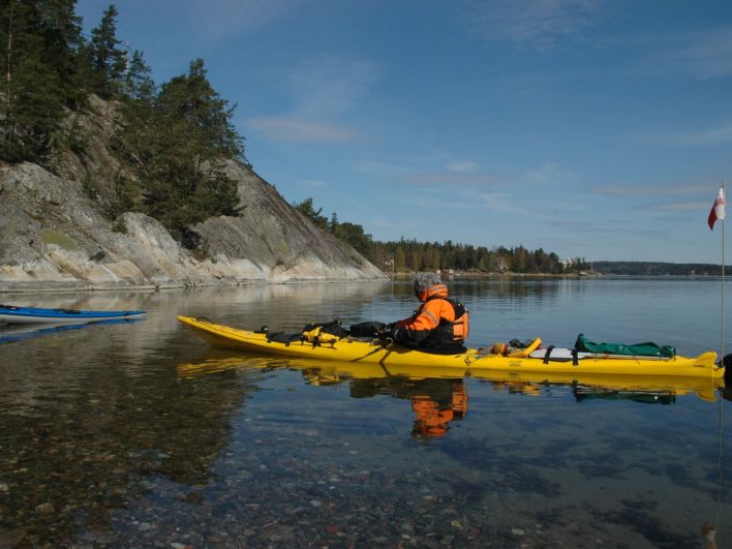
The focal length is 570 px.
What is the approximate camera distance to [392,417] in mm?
8530

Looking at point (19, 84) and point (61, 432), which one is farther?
point (19, 84)

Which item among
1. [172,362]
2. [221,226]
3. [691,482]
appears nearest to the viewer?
[691,482]

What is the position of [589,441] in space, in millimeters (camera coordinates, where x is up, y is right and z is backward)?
(-2226, 2974, -7526)

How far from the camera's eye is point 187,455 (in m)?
6.57

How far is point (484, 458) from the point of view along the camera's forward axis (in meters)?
6.68

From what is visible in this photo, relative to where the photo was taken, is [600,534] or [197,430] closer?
[600,534]

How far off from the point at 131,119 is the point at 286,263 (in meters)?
24.7

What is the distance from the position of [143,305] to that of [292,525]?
2580cm

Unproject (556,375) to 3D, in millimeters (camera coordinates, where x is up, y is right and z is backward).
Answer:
(-2110, 3970, -11789)

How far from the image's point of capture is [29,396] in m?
9.17

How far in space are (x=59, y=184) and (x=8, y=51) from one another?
14099 mm

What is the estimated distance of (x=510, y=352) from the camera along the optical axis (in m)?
12.5

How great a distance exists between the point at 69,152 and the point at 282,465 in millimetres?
54299

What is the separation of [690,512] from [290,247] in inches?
2819

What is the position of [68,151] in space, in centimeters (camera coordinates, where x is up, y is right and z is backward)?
(1119, -2704, -5161)

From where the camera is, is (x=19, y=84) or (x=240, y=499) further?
(x=19, y=84)

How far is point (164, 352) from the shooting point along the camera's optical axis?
47.0 ft

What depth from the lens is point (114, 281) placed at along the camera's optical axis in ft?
136

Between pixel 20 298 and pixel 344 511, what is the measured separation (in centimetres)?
2979

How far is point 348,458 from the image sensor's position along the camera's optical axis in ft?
21.7

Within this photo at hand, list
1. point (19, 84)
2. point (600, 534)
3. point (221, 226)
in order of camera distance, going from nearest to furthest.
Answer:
point (600, 534) → point (19, 84) → point (221, 226)

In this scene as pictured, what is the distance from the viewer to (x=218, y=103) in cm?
7591
